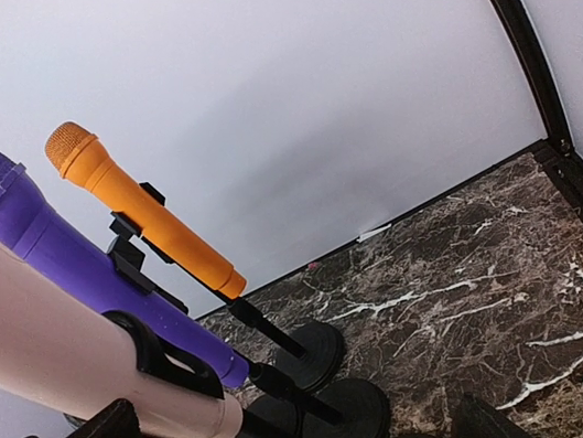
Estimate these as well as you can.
Between pixel (478, 33) and pixel (226, 410), the one closer to the camera is pixel (226, 410).
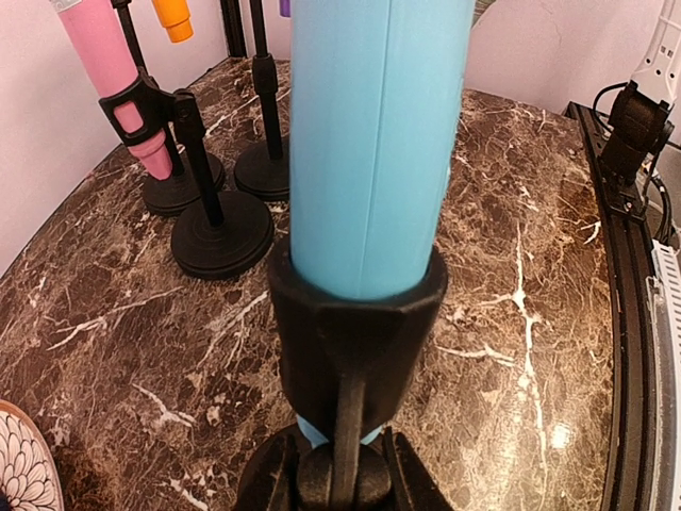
Between pixel (238, 254) and pixel (490, 468), the one closer to the camera is pixel (490, 468).
